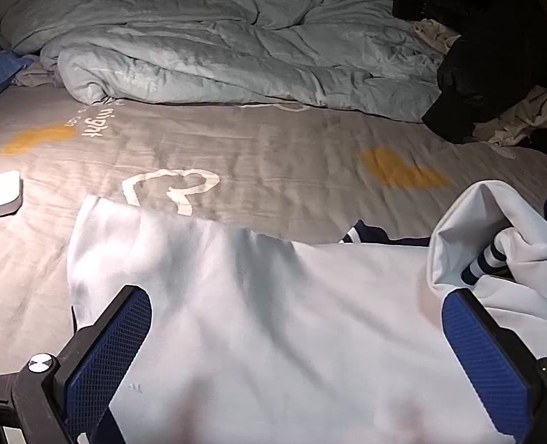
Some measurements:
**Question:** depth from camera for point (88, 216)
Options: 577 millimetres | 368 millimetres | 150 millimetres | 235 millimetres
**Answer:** 235 millimetres

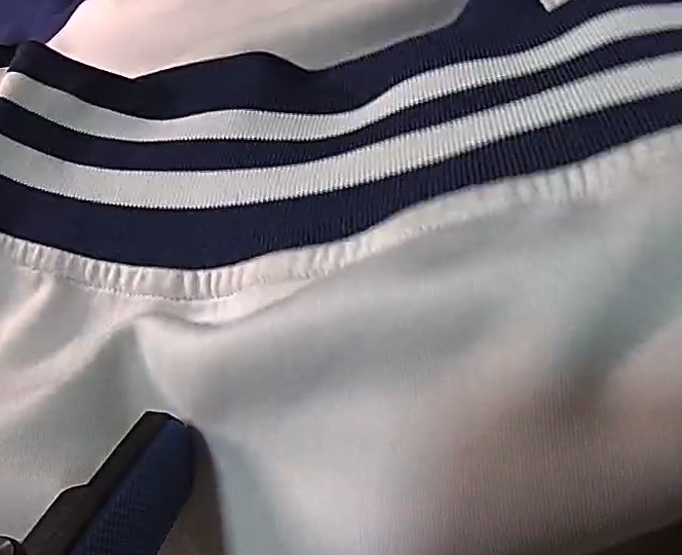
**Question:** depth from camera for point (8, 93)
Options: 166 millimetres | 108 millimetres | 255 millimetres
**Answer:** 166 millimetres

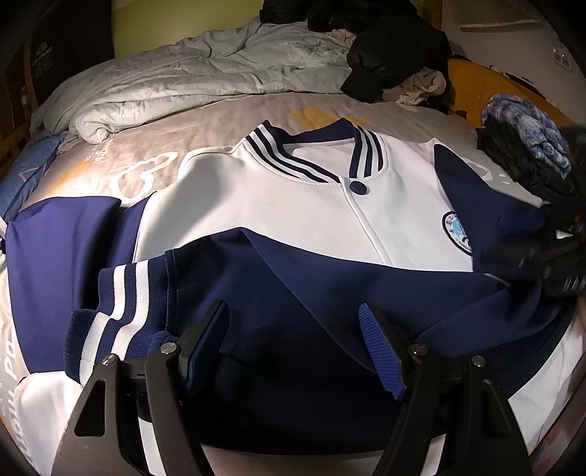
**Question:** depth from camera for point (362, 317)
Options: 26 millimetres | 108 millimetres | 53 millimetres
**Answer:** 108 millimetres

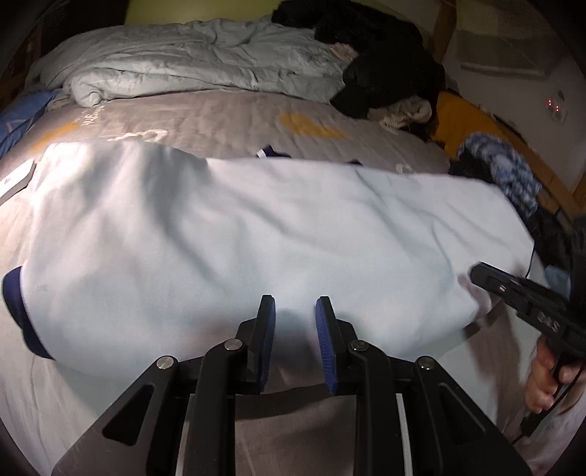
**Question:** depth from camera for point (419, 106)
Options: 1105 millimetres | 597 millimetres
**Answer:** 597 millimetres

